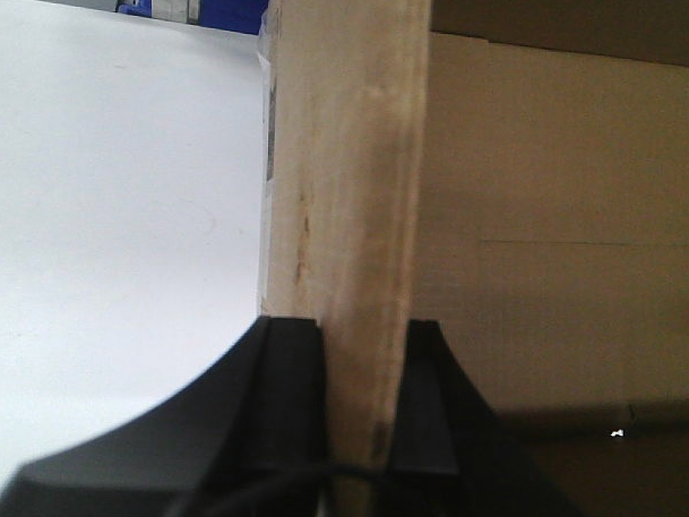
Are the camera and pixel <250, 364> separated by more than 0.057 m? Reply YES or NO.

YES

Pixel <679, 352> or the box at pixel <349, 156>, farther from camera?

pixel <679, 352>

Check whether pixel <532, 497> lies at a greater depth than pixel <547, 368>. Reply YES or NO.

NO

